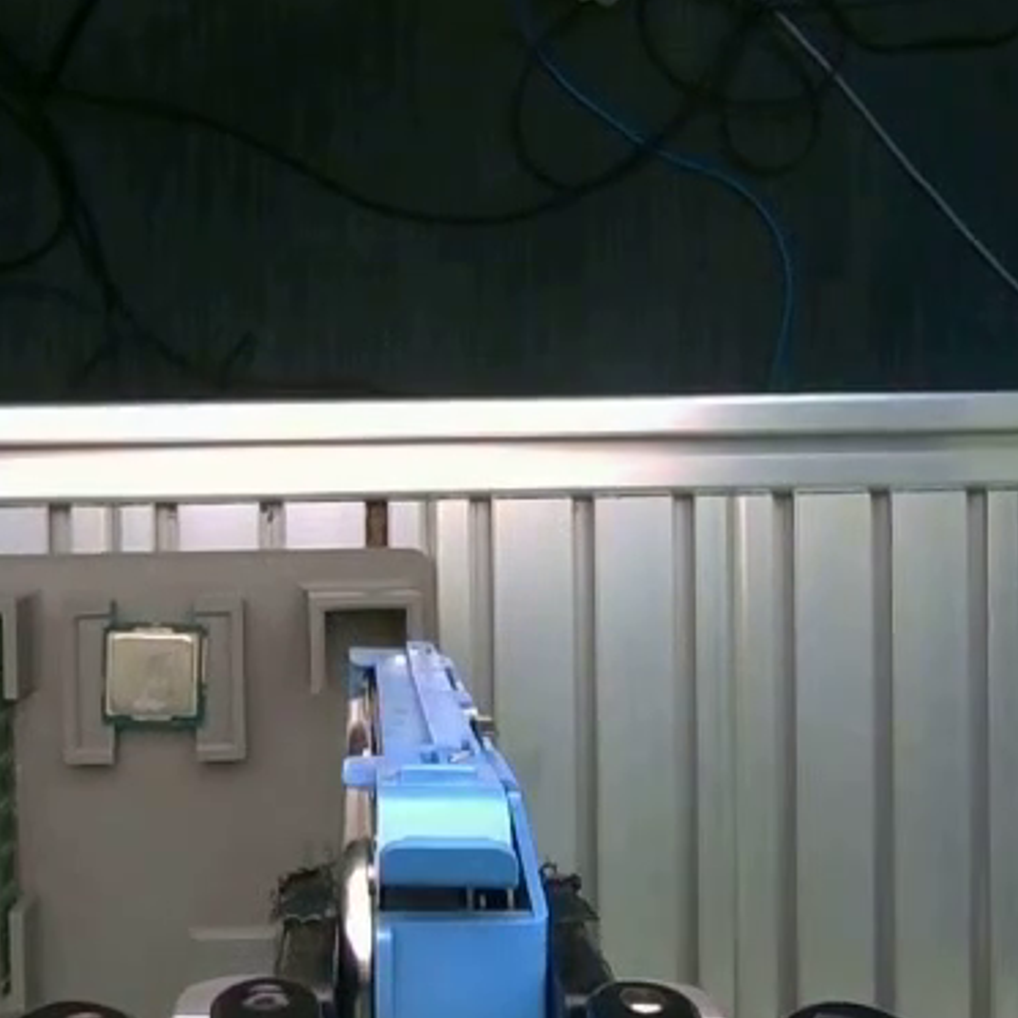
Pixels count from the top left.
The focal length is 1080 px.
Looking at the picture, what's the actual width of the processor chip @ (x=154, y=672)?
3.5 cm
